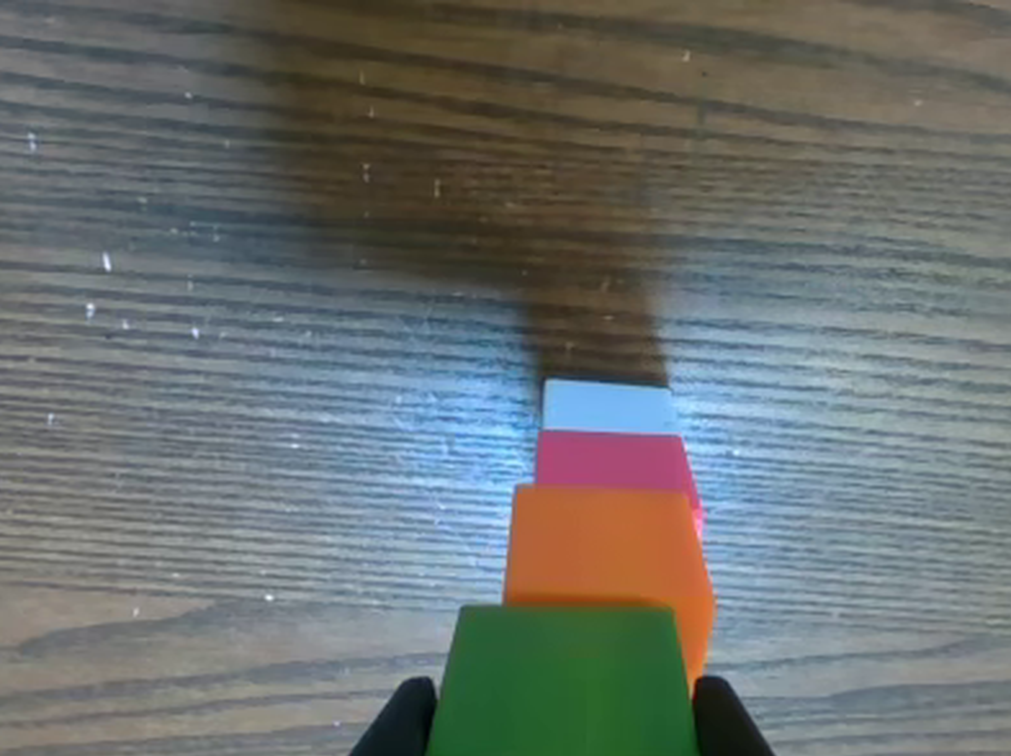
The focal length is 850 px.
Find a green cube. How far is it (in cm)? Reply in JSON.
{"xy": [562, 747], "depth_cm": 8.2}
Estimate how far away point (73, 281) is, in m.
0.161
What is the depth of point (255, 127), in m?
0.148
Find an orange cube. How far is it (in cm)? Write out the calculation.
Pixel: (605, 543)
Edges: (509, 569), (711, 590)
Size in the image = sqrt((711 - 509)**2 + (590 - 569)**2) = 203 px
Physical size ~ 2.6 cm
Distance from the camera = focal length * physical size / size in the image = 850 * 2.6 / 203 = 10.9 cm
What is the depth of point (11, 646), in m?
0.202
